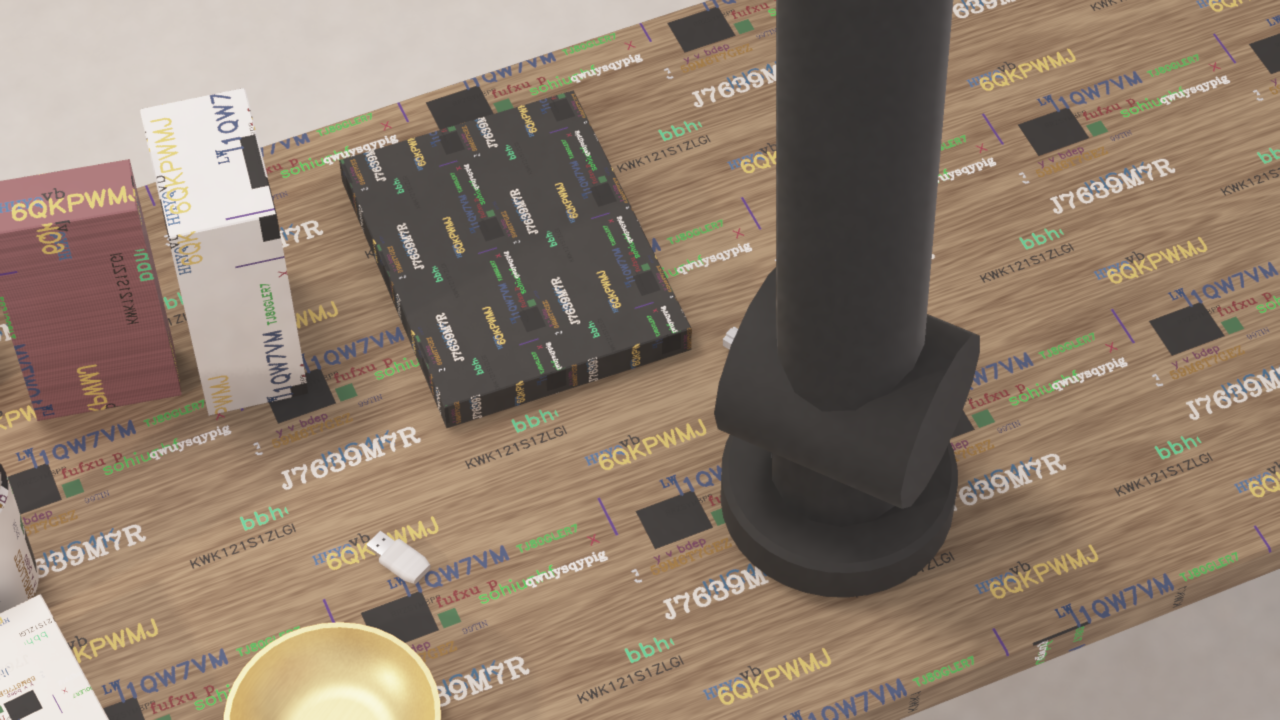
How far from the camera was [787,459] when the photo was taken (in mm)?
1601

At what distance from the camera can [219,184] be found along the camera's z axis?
1595mm

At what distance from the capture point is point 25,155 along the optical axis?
9.126ft

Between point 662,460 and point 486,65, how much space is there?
1.21 metres

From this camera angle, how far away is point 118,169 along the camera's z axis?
1.59 m

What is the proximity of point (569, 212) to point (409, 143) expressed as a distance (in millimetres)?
116

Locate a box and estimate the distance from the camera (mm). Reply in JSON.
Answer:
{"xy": [83, 291], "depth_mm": 1624}

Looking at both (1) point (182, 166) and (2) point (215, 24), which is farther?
(2) point (215, 24)

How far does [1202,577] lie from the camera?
164.8 cm

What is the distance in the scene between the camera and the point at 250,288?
162.9cm

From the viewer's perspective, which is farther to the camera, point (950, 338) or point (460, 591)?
point (460, 591)

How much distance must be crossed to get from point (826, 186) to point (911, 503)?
28.1cm

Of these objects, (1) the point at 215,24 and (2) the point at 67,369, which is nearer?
(2) the point at 67,369

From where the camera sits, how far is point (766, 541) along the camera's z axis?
1.62 metres

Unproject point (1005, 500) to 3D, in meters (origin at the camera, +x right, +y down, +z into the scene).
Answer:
(0.214, 0.082, 1.678)

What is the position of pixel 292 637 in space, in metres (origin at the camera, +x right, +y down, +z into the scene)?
(-0.193, 0.154, 1.595)

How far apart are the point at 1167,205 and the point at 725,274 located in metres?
0.28

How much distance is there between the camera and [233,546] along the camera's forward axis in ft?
5.46
